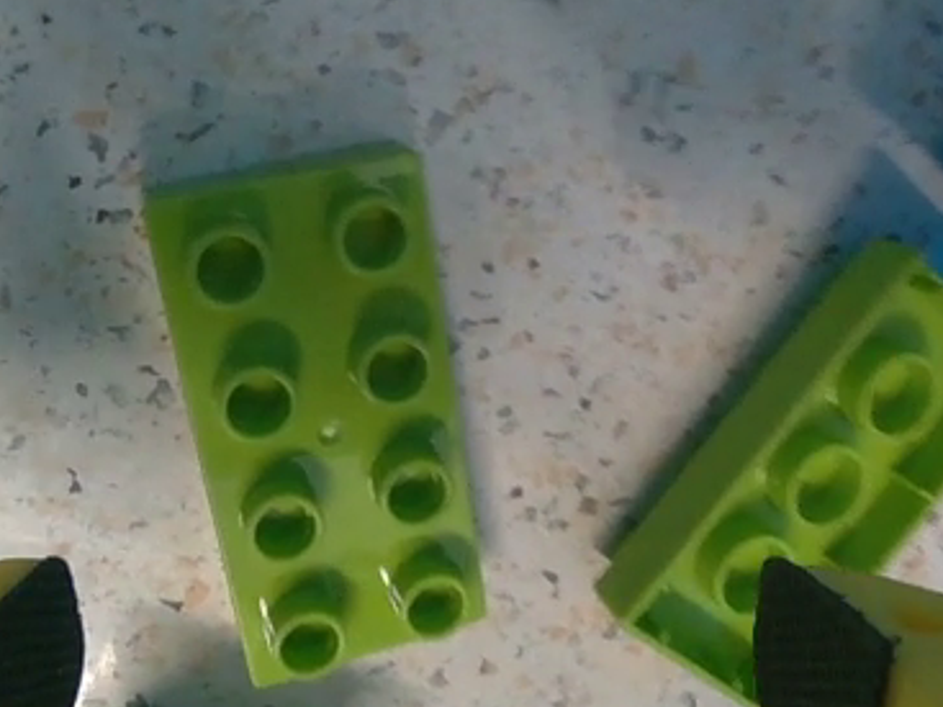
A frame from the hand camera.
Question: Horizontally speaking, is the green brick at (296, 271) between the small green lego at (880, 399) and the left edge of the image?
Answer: yes

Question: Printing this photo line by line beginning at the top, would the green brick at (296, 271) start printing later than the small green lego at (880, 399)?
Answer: no

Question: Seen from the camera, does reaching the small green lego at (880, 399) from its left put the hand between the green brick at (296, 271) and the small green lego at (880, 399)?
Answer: yes

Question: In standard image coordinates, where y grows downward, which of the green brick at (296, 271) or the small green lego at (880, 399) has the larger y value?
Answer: the small green lego

